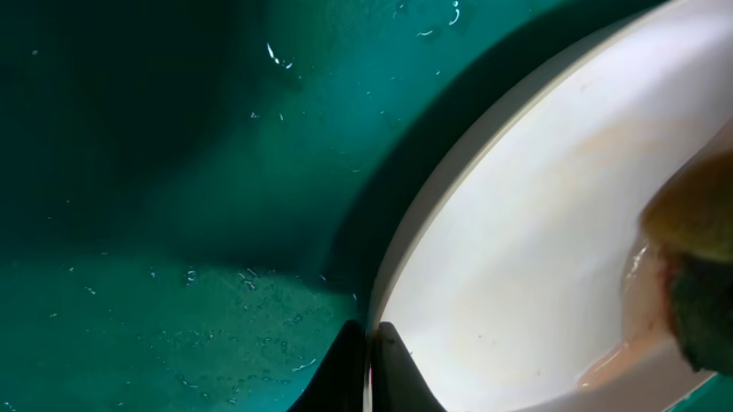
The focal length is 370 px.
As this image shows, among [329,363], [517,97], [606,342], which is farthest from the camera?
[606,342]

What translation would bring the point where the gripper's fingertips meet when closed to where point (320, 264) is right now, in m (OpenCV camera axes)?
(-0.012, -0.018, 0.003)

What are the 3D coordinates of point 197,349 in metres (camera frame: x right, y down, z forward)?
(-0.046, 0.039, 0.100)

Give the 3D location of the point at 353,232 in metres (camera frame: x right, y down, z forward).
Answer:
(-0.004, 0.007, 0.097)

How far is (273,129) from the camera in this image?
0.258 ft

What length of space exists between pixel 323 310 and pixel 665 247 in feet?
0.402

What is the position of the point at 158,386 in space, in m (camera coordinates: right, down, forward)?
(-0.058, 0.049, 0.102)

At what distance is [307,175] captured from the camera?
86 mm

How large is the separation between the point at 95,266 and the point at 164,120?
3.7cm

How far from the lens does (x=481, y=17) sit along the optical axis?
3.17 inches

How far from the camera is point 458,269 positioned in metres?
0.110

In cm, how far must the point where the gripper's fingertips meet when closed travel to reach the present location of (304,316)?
2.0

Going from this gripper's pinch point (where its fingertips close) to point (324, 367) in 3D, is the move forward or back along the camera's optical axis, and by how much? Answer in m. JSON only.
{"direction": "back", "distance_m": 0.027}

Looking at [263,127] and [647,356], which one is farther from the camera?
[647,356]

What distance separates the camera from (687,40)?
98 millimetres

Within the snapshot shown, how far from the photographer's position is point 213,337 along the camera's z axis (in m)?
0.099

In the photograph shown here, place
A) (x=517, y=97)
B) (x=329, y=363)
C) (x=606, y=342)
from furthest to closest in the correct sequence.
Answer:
(x=606, y=342) → (x=517, y=97) → (x=329, y=363)

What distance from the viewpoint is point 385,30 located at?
76 mm

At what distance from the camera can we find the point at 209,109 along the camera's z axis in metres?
0.073

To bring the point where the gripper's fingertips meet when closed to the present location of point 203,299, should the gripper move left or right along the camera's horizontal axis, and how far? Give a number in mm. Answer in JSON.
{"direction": "left", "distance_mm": 40}

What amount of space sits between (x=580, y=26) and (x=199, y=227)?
102 mm

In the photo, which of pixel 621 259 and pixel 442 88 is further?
pixel 621 259

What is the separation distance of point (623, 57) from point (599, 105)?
1.2 centimetres

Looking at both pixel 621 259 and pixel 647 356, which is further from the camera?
pixel 647 356

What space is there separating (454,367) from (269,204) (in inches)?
3.56

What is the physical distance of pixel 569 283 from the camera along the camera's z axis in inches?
5.15

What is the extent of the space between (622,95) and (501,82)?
3.8cm
